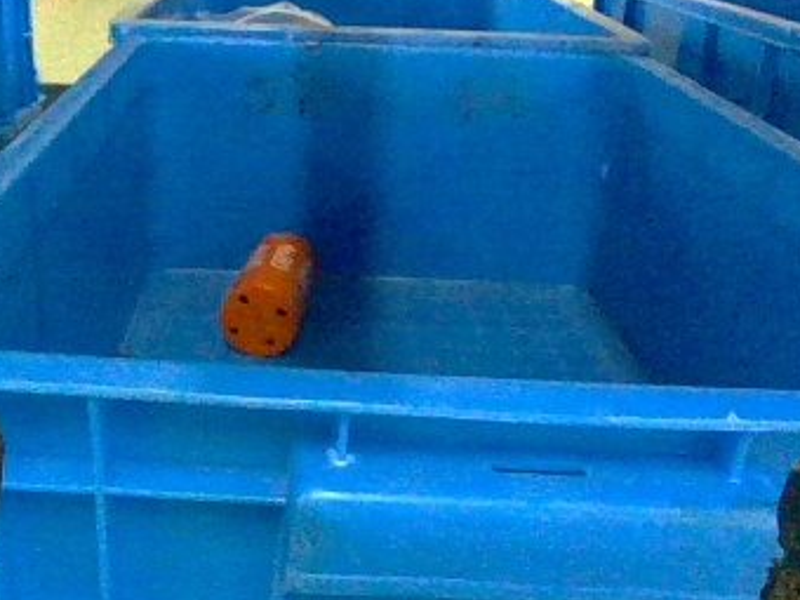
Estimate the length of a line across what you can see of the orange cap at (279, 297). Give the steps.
Actual size ≈ 4.3 cm
Endpoints: (233, 282), (307, 307)
Size in the image = sqrt((307 - 233)^2 + (307 - 282)^2) = 78 px
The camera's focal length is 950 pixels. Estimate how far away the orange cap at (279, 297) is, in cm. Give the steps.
Depth = focal length * actual size / size in the image = 950 * 4.3 / 78 = 52.4 cm
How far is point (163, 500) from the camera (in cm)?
20.3
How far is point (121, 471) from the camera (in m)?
0.201
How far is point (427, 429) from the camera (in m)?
0.192
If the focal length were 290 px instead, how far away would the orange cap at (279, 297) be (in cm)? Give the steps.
Depth = focal length * actual size / size in the image = 290 * 4.3 / 78 = 16.0 cm
